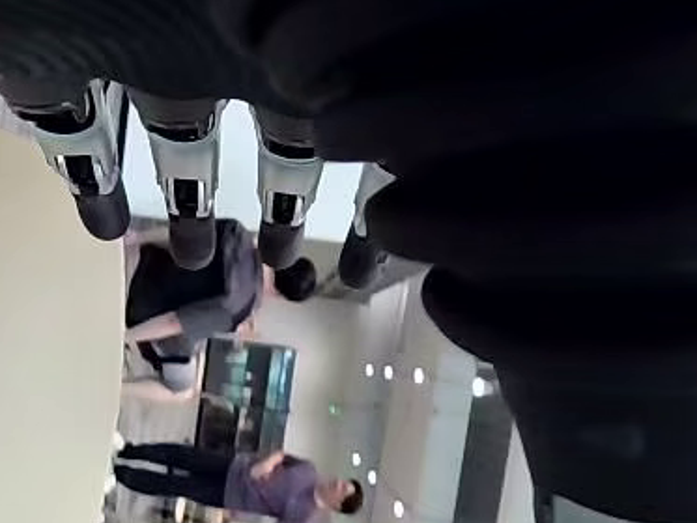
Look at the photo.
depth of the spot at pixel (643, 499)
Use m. 0.076 metres
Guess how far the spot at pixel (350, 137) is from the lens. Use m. 0.067 metres
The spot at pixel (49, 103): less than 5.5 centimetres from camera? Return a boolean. False
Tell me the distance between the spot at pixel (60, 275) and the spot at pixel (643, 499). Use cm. 42.0 centimetres
